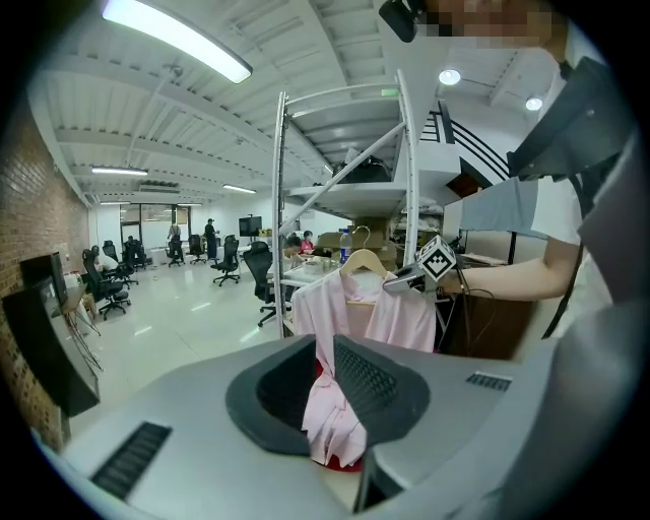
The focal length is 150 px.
Q1. Is pixel (414, 196) set back farther from the camera than pixel (206, 304)?
A1. no

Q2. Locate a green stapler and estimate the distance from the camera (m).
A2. not visible

Q3. What distance is pixel (189, 278) from the camera at?
A3. 3.68m

Q4. Next, the distance between pixel (387, 136) and the garment at (395, 316).
A4. 0.72m

